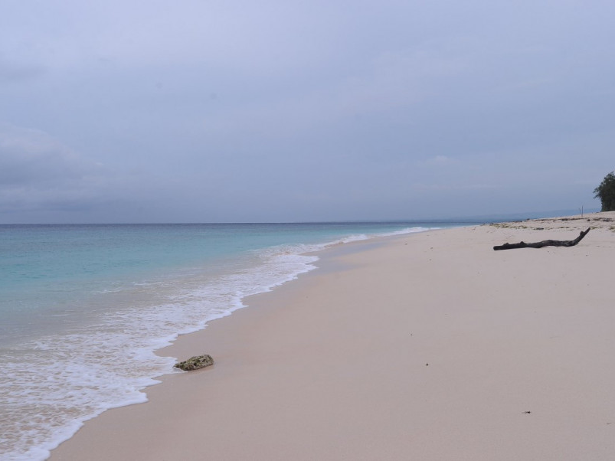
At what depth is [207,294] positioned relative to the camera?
1001 centimetres

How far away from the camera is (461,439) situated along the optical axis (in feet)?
8.76

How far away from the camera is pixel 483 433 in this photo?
270cm

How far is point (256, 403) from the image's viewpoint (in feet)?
11.9

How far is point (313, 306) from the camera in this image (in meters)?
7.87

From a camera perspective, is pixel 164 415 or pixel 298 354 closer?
pixel 164 415

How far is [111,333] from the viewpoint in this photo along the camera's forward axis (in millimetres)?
6521

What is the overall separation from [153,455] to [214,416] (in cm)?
62

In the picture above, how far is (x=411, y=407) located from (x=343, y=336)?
2373mm

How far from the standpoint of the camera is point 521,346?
428cm

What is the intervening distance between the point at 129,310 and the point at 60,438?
5180mm

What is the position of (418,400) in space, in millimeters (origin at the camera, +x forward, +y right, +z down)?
(3310, 841, 1290)

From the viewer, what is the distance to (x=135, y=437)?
3.24 metres

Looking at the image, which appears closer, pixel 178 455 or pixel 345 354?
pixel 178 455

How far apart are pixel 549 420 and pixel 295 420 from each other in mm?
1699

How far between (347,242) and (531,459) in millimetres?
28978

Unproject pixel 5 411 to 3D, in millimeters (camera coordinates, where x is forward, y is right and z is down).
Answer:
(3834, -2620, 1574)

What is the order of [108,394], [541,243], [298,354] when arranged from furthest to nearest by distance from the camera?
[541,243] > [298,354] > [108,394]

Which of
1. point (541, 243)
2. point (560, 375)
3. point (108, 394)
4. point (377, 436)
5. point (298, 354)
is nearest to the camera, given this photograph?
point (377, 436)

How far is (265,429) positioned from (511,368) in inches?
84.6

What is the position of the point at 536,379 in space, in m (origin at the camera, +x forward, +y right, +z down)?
(3.45, 1.81, 1.18)

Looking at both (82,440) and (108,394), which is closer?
(82,440)

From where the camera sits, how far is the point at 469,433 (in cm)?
272
